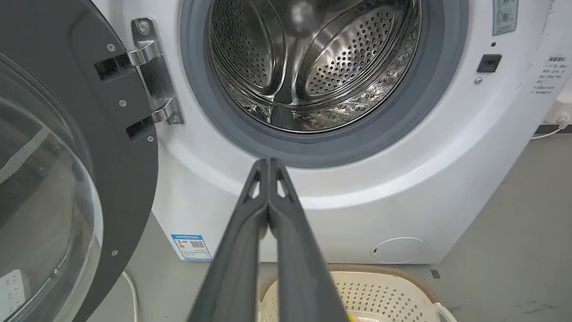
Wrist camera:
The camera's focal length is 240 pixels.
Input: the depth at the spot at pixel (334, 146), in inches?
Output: About 16.0 in.
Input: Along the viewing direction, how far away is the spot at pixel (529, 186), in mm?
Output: About 764 mm.
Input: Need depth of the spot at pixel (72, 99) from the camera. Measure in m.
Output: About 0.210 m.
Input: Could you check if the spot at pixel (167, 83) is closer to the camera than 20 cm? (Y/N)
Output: N.
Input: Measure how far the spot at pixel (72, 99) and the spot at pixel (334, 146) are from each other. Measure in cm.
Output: About 34.3 cm.
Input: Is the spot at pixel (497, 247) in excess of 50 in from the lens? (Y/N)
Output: N.
